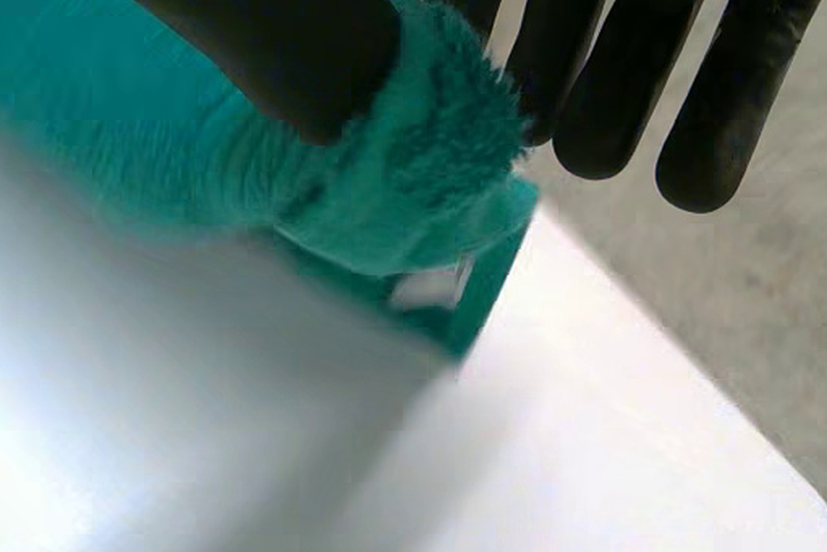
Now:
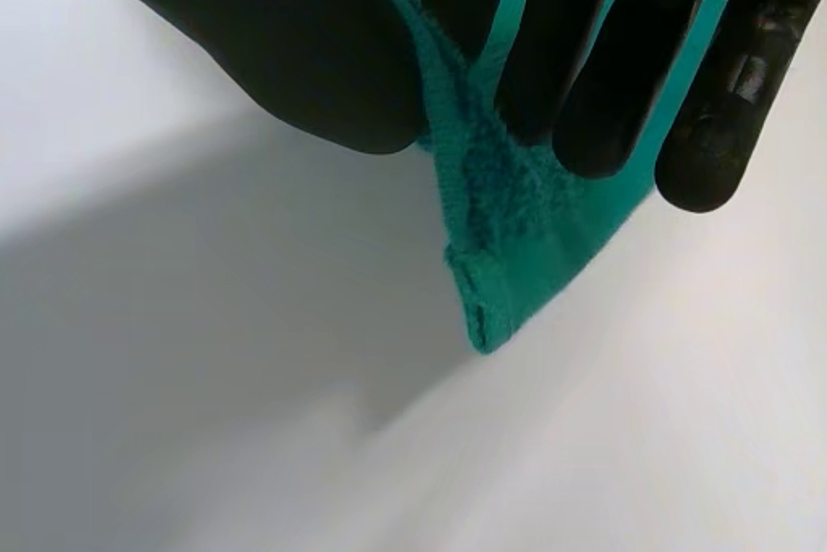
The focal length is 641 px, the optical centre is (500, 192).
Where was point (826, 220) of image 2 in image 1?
[630, 549]
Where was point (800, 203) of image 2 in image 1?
[599, 538]
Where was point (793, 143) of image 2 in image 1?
[589, 466]
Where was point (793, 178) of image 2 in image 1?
[590, 510]
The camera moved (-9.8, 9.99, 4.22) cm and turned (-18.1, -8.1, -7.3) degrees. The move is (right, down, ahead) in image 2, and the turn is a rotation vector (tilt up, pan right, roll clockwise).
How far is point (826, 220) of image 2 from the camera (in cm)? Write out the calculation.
Match in image 1: (630, 549)
Lens distortion: small
Without the rotation = (630, 549) rotated by (18.1, 8.1, 7.3) degrees = (676, 341)
Parallax in x = 676 - 826 = -150 px
Pixels from centre = 676 - 500 = 176 px
Depth = (focal length * move right - pixels from centre * move ahead) / parallax = (641 * (-9.8) - 176 * 4.22) / (-150) = (-6281.8 - 742.72) / (-150) = -7024.52 / (-150) = 46.8 cm
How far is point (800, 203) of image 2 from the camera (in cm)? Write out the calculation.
Match in image 1: (599, 538)
Lens distortion: small
Without the rotation = (599, 538) rotated by (18.1, 8.1, 7.3) degrees = (649, 328)
Parallax in x = 649 - 800 = -151 px
Pixels from centre = 649 - 500 = 149 px
Depth = (focal length * move right - pixels from centre * move ahead) / parallax = (641 * (-9.8) - 149 * 4.22) / (-151) = (-6281.8 - 628.78) / (-151) = -6910.58 / (-151) = 45.8 cm
